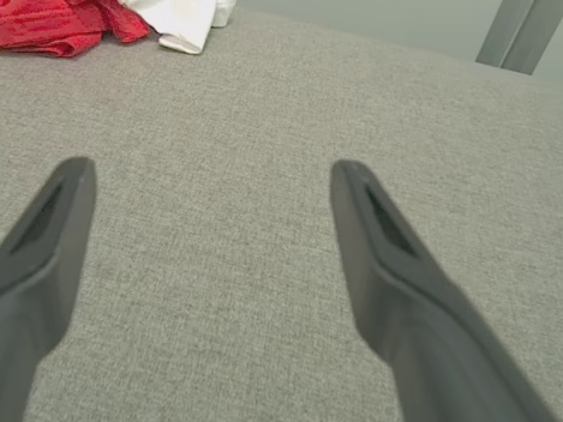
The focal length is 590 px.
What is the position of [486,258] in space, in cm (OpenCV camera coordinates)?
(9.3, 2.1, 28.8)

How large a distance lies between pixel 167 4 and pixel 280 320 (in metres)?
0.260

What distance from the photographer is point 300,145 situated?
1.063ft

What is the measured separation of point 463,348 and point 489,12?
771mm

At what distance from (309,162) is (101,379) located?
15.8cm

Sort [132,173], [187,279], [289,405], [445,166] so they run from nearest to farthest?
[289,405] → [187,279] → [132,173] → [445,166]

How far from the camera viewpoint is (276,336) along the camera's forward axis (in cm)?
23.2

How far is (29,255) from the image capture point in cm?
8.0

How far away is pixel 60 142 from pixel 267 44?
0.633 ft

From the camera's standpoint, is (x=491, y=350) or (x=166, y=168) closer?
(x=491, y=350)

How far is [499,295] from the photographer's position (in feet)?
0.897

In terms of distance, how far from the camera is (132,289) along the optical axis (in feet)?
0.756

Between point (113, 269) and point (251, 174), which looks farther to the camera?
point (251, 174)

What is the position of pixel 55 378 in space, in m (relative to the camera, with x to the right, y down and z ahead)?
(-0.078, 0.058, 0.200)

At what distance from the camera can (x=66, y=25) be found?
0.344 metres

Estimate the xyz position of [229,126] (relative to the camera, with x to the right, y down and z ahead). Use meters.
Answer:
(-0.028, -0.047, 0.323)

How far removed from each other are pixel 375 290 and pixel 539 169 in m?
0.305

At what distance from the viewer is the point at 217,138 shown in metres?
0.314

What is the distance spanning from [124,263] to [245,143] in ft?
0.350

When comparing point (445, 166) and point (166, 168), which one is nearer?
point (166, 168)

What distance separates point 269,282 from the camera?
0.817ft

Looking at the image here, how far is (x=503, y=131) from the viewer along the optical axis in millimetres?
387

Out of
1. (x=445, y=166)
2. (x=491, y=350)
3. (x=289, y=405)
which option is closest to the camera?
(x=491, y=350)
